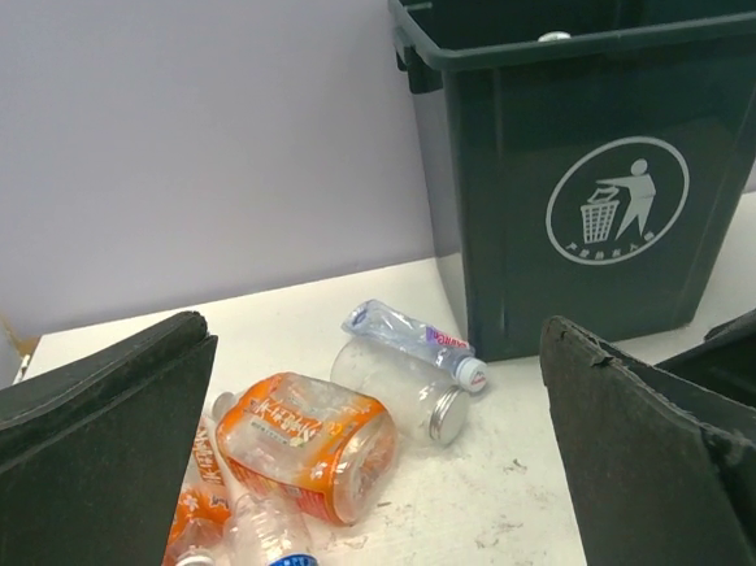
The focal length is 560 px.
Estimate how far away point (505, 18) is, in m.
0.629
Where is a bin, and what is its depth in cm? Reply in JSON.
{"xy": [591, 130], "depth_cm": 44.5}
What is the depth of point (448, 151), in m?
0.470
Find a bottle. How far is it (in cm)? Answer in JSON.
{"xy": [420, 393], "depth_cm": 51.2}
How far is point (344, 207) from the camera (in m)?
0.729
